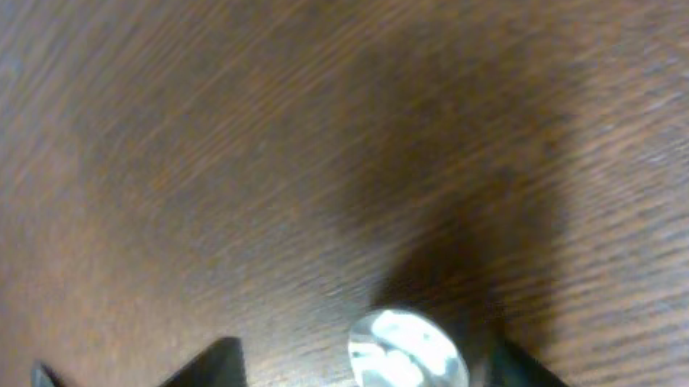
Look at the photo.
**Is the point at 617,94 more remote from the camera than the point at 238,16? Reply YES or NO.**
NO

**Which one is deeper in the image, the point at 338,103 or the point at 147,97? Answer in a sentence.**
The more distant is the point at 147,97.

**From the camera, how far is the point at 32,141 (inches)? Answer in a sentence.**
It's roughly 5.8 in from the lens.

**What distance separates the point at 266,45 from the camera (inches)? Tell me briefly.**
Approximately 4.0 in.

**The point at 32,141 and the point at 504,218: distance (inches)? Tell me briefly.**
roughly 5.6 in

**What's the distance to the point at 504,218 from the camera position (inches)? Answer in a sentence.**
The depth is 3.5 in.

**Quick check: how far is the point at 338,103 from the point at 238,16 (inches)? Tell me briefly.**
Looks like 1.2 in.

